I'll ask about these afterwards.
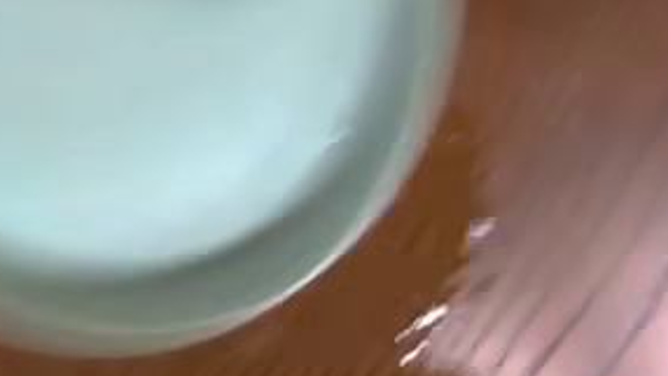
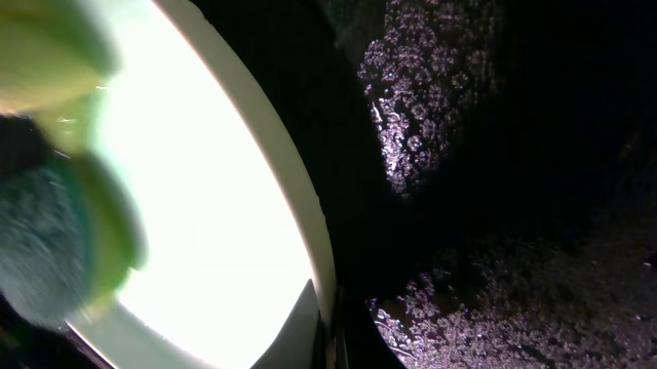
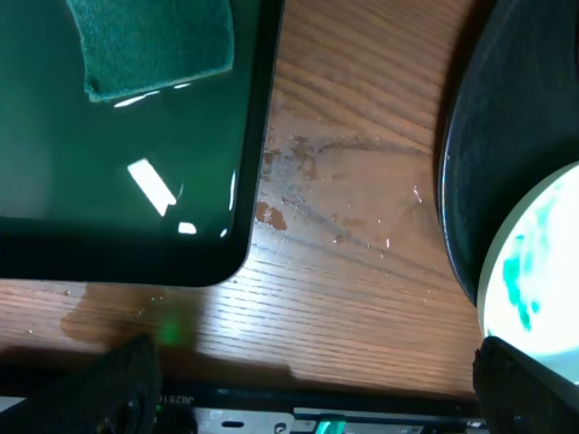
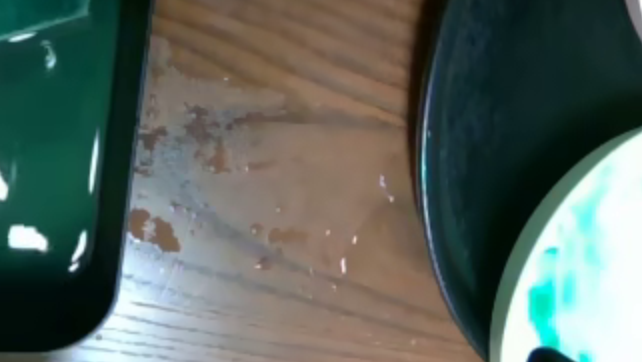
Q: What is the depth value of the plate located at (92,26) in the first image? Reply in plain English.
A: Relative to the camera, the plate located at (92,26) in the first image sits at a depth of 21.6 centimeters.
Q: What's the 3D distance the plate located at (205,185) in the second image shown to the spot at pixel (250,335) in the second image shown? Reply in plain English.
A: The distance separating the plate located at (205,185) in the second image shown and the spot at pixel (250,335) in the second image shown is roughly 6.7 centimeters.
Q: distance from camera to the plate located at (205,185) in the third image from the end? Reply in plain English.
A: From where the picture was taken, the plate located at (205,185) in the third image from the end is about 10.7 centimeters away.
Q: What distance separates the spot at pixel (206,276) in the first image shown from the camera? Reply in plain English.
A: The estimated depth of the spot at pixel (206,276) in the first image shown from the camera is 23.4 centimeters.
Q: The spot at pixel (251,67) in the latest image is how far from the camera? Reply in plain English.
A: The spot at pixel (251,67) in the latest image appears at a camera distance of 23.7 centimeters.
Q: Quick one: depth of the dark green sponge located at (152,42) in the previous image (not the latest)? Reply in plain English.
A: Measured from the camera, the dark green sponge located at (152,42) in the previous image (not the latest) is 16.9 centimeters away.
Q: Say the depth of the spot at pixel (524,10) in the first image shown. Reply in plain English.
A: The camera sees the spot at pixel (524,10) in the first image shown at a depth of 20.3 centimeters.
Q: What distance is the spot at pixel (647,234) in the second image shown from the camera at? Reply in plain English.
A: The camera is separated from the spot at pixel (647,234) in the second image shown by 6.0 centimeters.
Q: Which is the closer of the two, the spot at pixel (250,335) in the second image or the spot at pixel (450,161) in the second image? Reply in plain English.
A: In the comparison between the spot at pixel (250,335) in the second image and the spot at pixel (450,161) in the second image, the closer to the camera is the spot at pixel (450,161) in the second image.
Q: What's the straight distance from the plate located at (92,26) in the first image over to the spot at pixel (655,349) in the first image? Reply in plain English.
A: Taking depth into account, the plate located at (92,26) in the first image and the spot at pixel (655,349) in the first image are 18.2 centimeters apart.
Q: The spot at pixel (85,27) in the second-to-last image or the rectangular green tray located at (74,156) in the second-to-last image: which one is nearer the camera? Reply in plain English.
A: Of the rectangular green tray located at (74,156) in the second-to-last image and the spot at pixel (85,27) in the second-to-last image, the one nearer the lens is the spot at pixel (85,27) in the second-to-last image.
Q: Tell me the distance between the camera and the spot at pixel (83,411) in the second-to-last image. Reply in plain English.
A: The spot at pixel (83,411) in the second-to-last image lies at roughly 6.9 centimeters from the camera.
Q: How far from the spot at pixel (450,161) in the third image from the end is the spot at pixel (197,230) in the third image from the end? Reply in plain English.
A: distance from the spot at pixel (197,230) in the third image from the end to the spot at pixel (450,161) in the third image from the end is roughly 9.0 centimeters
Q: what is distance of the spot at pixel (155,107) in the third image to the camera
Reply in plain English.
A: The distance between the lens and the spot at pixel (155,107) in the third image is 20.5 centimeters.
